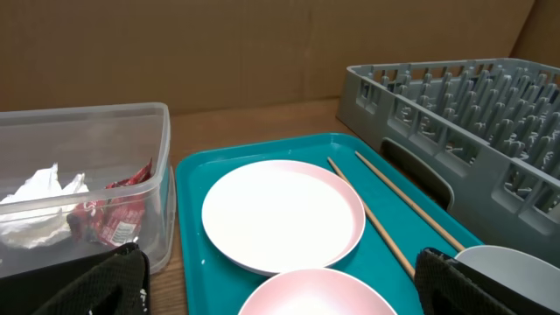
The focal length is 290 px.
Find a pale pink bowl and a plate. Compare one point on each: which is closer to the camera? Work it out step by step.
Pale pink bowl: at (321, 291), depth: about 22.8 cm
Plate: at (284, 217), depth: about 34.0 cm
Comparison: 22.8 < 34.0
Closer: pale pink bowl
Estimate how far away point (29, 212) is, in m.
0.207
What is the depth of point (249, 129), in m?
0.545
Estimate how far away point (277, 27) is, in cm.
56.3
